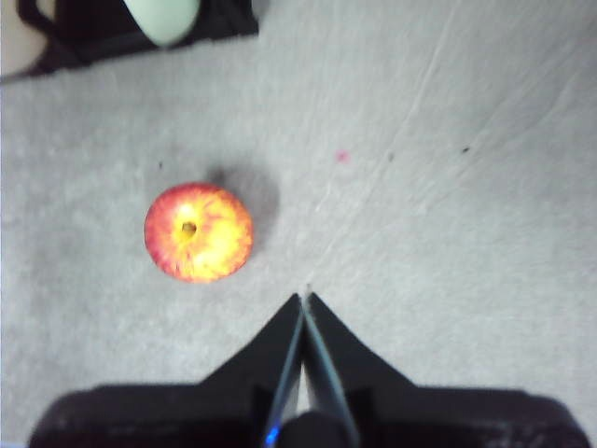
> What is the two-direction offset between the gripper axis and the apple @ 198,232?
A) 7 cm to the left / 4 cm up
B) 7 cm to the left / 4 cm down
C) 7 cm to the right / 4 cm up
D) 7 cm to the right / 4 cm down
B
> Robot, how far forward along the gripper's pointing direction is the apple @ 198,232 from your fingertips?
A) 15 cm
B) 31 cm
A
